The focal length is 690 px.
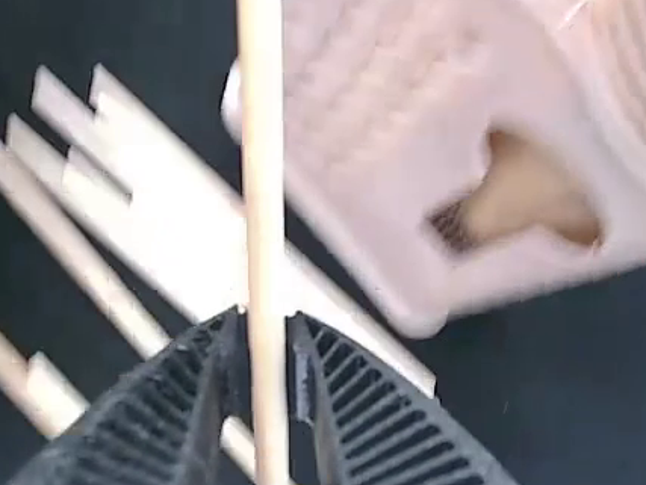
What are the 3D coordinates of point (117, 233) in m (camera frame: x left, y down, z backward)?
(0.081, -0.004, -0.269)

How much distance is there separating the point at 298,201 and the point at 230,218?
1.28 inches

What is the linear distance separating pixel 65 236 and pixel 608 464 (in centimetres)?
26.3

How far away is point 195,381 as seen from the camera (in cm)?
10.9

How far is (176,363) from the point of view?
0.112 metres

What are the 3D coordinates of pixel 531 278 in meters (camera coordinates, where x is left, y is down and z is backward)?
(-0.080, 0.014, -0.264)

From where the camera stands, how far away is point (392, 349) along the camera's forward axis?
0.301 m

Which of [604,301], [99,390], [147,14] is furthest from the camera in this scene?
[604,301]

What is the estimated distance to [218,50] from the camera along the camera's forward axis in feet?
1.004

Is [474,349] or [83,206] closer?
[83,206]

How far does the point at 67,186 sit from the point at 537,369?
0.737 ft

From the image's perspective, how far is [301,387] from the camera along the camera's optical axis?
122 millimetres

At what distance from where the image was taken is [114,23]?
0.952 ft

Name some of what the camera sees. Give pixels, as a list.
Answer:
- basket [448, 120]

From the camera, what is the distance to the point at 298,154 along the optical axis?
0.993 ft

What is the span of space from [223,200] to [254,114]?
0.593 ft

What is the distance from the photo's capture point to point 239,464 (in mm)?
264

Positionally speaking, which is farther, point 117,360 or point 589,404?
point 589,404
